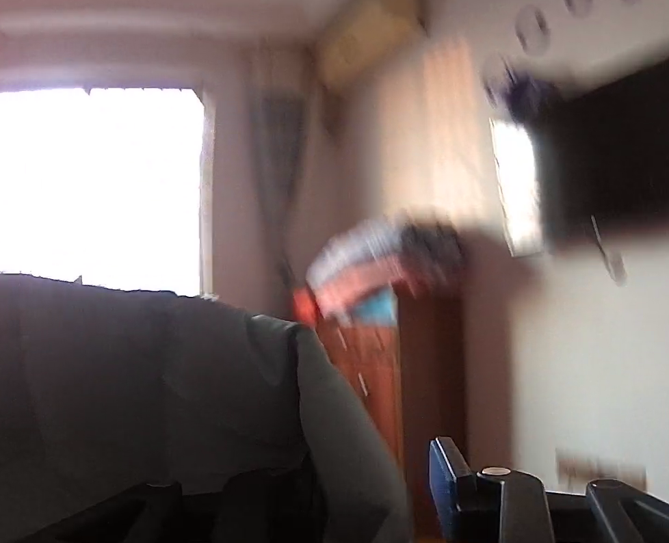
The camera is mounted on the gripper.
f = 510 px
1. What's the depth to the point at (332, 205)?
118.6 inches or so.
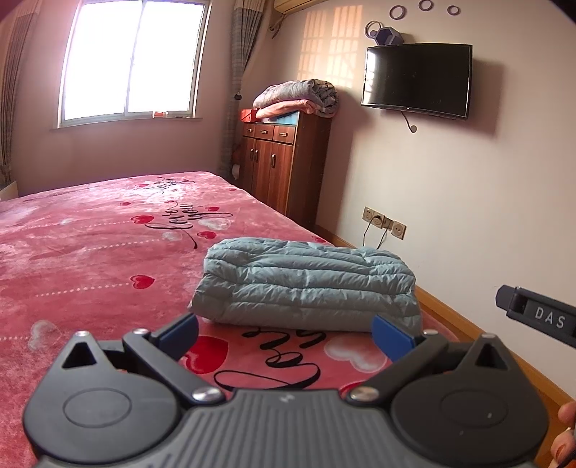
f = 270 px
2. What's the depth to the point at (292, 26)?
73.7 inches or so.
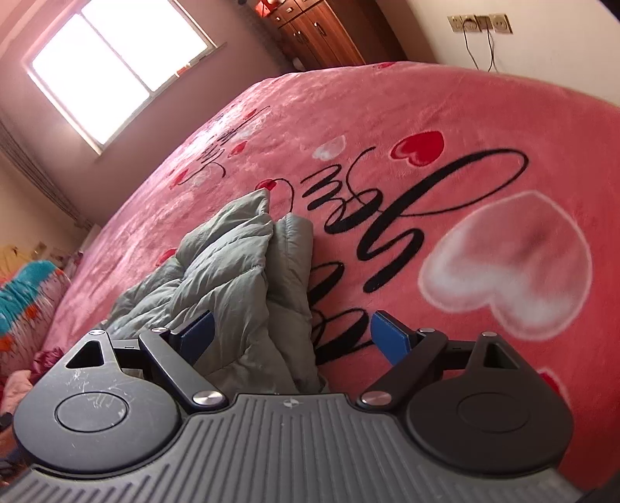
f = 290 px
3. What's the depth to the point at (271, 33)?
75.8 inches or so.
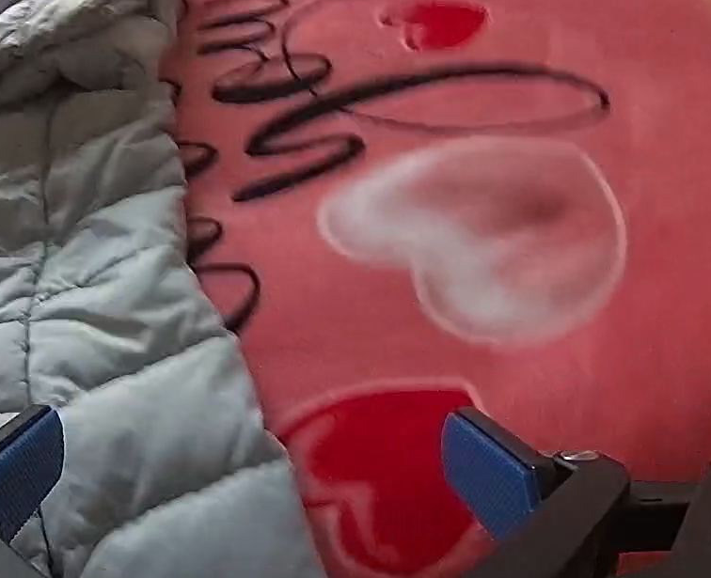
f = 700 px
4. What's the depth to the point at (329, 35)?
14.9 inches or so.
